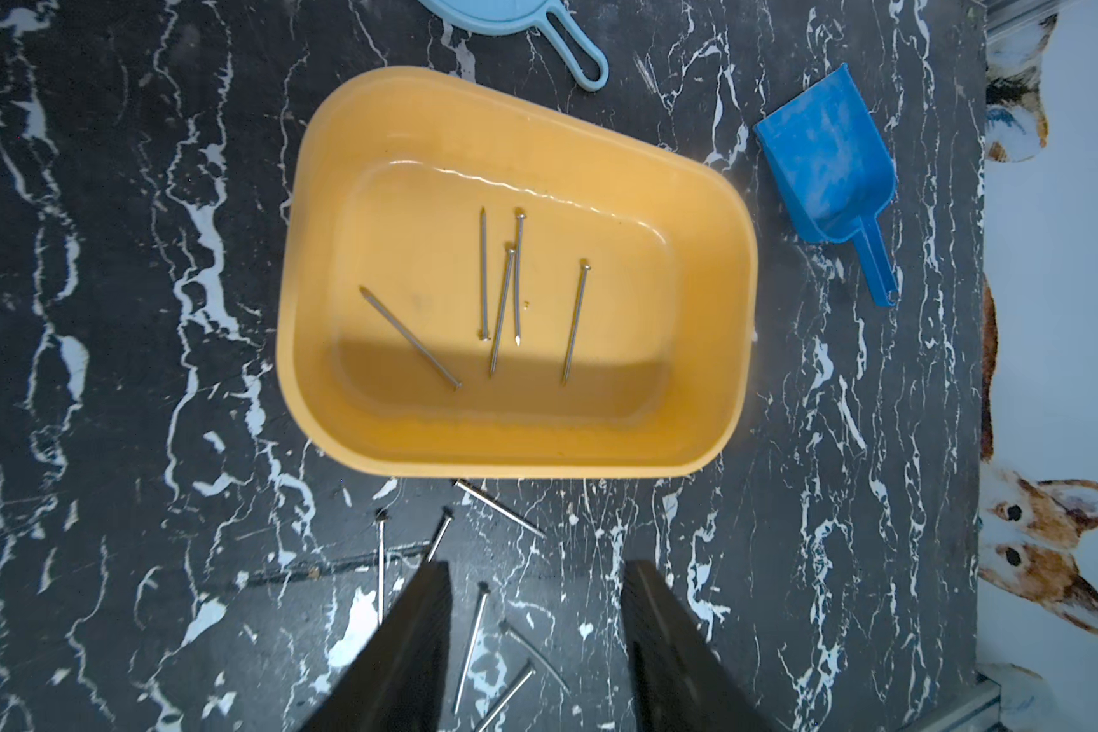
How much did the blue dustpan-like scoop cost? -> Can't tell from the photo
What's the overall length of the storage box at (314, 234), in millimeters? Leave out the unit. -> 242
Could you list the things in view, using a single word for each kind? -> Nails, tub, scoop, gripper, table
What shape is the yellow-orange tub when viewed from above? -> Rectangular with rounded corners
